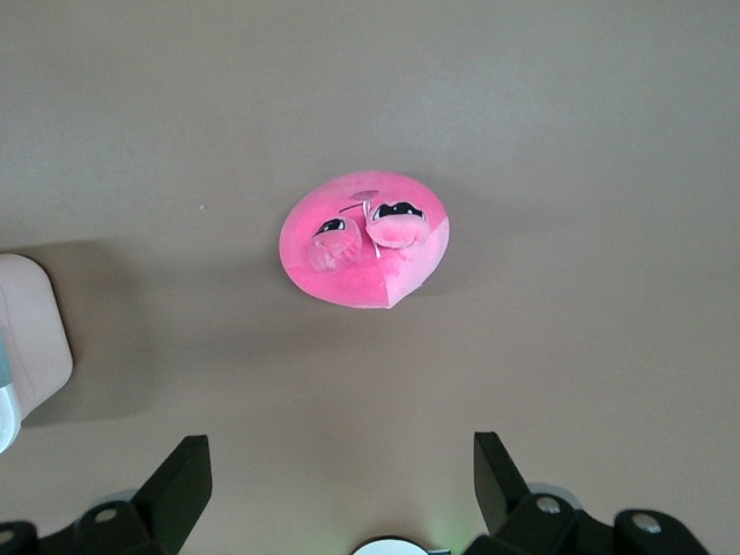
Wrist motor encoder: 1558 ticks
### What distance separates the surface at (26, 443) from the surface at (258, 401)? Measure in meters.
0.357 metres

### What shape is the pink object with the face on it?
It is rounded, with a pointed corner at the bottom.

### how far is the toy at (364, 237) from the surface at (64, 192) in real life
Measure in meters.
0.423 metres

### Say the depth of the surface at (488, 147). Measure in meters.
0.538 metres

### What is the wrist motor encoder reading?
1558 ticks

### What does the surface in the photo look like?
Plain, smooth and greyish

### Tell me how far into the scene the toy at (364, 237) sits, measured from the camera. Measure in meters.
0.412 metres

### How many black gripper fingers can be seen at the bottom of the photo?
Two

